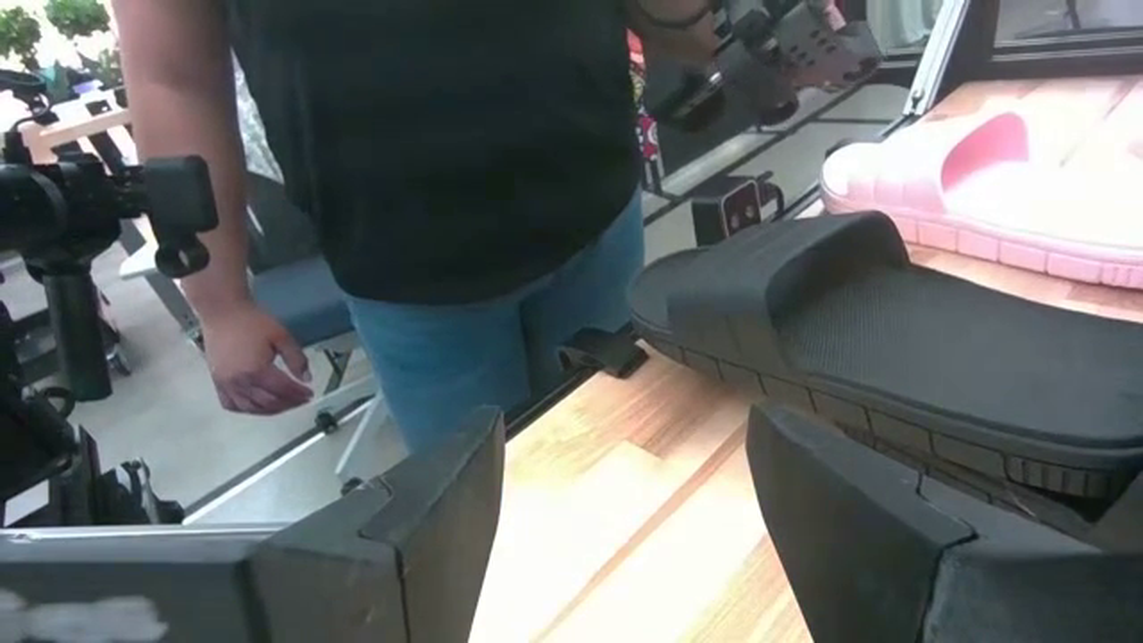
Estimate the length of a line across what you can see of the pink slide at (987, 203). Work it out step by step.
Physical span ≈ 9.8 cm
Edge pixels: (976, 255), (1009, 111)
Span in pixels = sqrt((1009 - 976)^2 + (255 - 111)^2) = 148 px
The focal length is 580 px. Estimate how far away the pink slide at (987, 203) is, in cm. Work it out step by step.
Depth = focal length * physical span / span in pixels = 580 * 9.8 / 148 = 38.4 cm
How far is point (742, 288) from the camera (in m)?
0.25
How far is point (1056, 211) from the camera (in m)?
0.35
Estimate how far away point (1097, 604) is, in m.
0.04
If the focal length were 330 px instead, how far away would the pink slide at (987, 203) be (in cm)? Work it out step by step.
Depth = focal length * physical span / span in pixels = 330 * 9.8 / 148 = 21.9 cm
